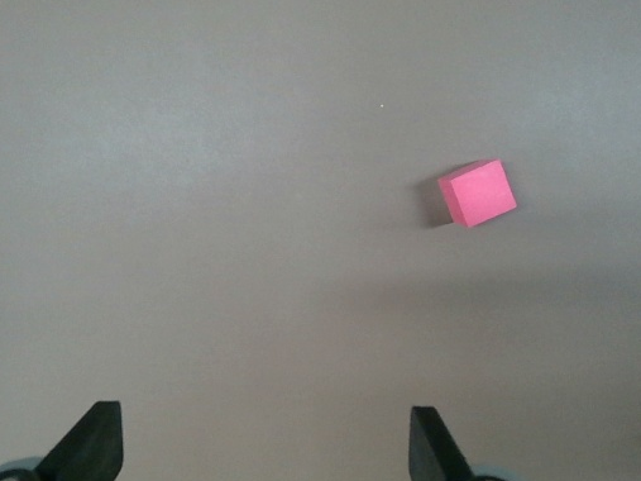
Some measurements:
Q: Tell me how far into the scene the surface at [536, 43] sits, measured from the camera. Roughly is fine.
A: 599 mm
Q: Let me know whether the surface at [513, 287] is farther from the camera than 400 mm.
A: yes
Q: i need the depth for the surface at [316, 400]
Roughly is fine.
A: 662 mm
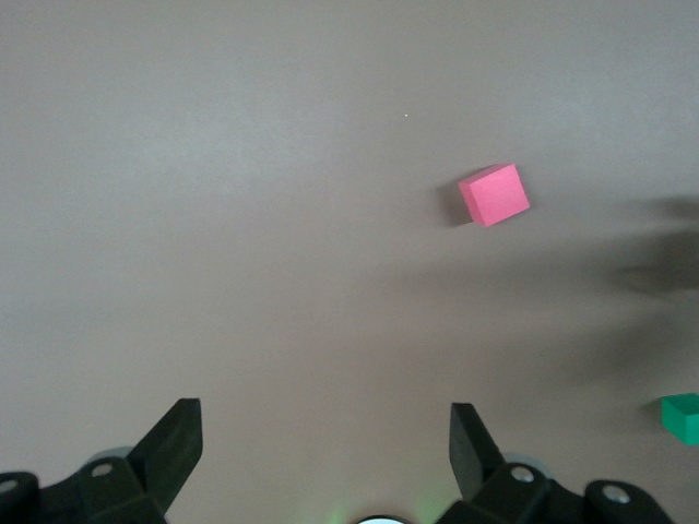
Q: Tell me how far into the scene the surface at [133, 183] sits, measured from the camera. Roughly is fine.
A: 586 mm
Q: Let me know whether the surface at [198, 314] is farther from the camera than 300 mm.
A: yes
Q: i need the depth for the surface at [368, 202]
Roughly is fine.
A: 586 mm
